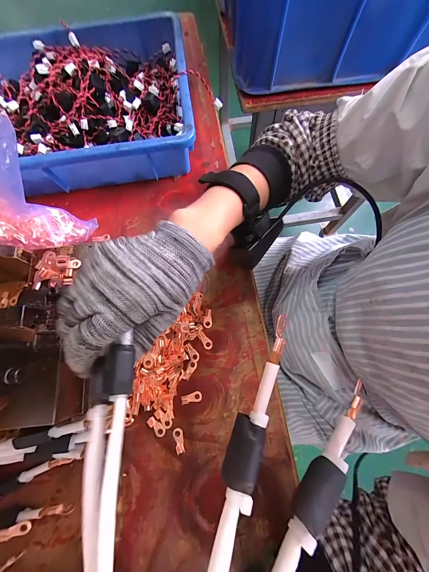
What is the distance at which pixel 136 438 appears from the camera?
26.0cm

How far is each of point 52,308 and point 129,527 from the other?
0.828ft

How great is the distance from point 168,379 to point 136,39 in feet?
1.87

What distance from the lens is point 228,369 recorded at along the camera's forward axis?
10.90 inches

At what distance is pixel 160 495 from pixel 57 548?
11.7 cm

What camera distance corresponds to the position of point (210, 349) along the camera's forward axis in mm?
284

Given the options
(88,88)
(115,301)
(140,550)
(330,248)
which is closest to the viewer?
(115,301)

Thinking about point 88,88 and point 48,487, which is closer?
point 48,487

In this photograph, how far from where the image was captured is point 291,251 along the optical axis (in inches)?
17.88

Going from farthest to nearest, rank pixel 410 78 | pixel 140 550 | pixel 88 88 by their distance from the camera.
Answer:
pixel 88 88 → pixel 140 550 → pixel 410 78

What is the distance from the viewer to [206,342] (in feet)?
0.94

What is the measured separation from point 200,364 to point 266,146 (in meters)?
0.27

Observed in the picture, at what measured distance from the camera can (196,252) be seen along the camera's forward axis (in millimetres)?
176

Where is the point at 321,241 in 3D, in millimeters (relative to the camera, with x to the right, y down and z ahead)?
(223, -94, 455)

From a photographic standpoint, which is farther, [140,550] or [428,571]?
[140,550]

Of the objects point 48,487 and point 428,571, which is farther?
point 48,487

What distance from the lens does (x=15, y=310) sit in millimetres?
210

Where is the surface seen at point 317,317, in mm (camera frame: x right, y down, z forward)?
(157, 48, 334)

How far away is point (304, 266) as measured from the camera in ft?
1.47

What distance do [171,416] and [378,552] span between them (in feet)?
0.72

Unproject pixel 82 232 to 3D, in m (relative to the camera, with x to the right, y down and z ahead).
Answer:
(-0.202, -0.083, 0.335)

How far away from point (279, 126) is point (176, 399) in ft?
1.12

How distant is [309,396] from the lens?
35.5 cm
